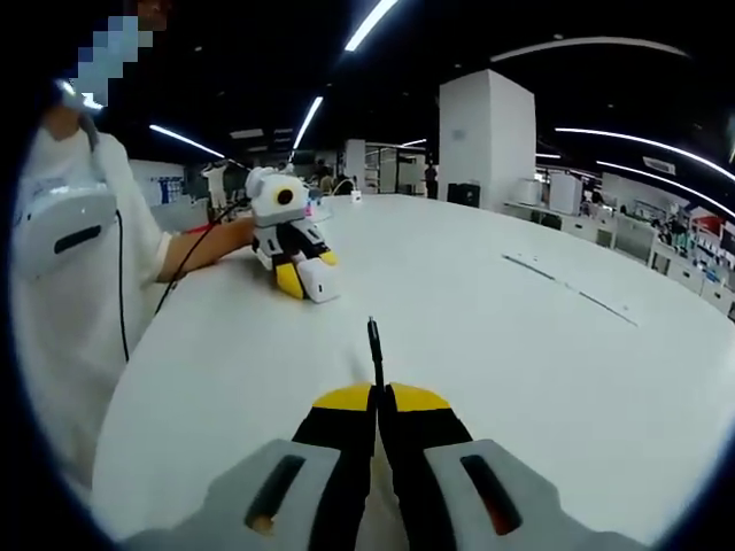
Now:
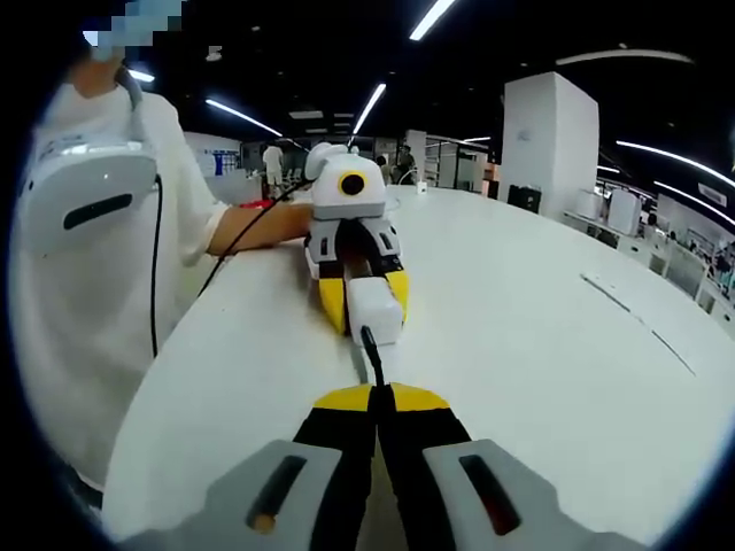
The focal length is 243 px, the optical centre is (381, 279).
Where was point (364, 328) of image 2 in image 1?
moved
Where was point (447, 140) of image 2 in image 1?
[386, 146]
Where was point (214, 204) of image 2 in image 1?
[161, 234]
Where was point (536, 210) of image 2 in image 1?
[477, 204]
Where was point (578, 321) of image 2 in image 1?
[492, 293]
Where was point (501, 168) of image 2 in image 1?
[439, 167]
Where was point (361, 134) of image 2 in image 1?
[301, 148]
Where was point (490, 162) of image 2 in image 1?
[428, 163]
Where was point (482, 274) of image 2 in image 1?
[399, 265]
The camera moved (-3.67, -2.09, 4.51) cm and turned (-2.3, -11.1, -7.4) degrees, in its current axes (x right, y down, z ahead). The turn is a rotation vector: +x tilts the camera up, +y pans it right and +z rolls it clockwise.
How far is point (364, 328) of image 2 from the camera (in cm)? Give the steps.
In image 1: it moved, so can't triangulate
Estimated depth: about 16.7 cm
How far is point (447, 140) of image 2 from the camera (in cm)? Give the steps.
In image 1: (386, 146)
Lens distortion: too large to triangulate
Estimated depth: about 525.5 cm
